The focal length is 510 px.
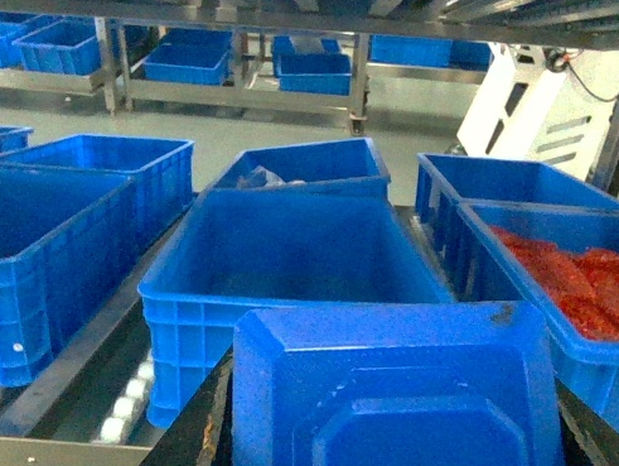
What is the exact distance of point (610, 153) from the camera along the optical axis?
3.753 feet

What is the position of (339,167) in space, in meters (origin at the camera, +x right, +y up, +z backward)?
(0.080, 0.172, -1.339)

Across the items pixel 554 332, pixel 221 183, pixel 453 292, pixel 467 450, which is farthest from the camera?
pixel 221 183

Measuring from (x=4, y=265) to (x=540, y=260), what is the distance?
2.480 ft

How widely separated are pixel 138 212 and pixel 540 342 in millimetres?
1013

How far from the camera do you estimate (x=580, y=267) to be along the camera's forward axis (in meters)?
0.815

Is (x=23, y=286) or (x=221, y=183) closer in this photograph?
(x=23, y=286)

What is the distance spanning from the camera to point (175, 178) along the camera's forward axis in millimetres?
1249

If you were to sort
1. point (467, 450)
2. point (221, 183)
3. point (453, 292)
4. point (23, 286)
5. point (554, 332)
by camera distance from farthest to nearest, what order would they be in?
point (221, 183)
point (453, 292)
point (23, 286)
point (554, 332)
point (467, 450)

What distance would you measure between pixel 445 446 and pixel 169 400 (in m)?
0.529

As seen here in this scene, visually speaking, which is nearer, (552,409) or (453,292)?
(552,409)

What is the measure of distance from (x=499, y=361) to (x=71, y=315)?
0.730 meters

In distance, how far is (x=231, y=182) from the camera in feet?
3.714

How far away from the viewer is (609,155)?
45.22 inches

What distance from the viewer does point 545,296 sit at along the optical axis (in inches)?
21.14

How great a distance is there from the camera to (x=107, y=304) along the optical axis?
0.778m

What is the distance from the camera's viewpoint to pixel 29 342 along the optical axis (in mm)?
603

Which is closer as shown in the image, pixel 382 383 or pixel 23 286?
pixel 382 383

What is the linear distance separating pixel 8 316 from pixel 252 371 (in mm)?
600

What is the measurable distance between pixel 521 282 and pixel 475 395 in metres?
0.565

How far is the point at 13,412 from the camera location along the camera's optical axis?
55.2 centimetres

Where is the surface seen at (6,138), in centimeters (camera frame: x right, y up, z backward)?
(-75.8, 23.7, -130.9)

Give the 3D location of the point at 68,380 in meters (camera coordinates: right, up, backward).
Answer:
(-0.283, -0.174, -0.605)
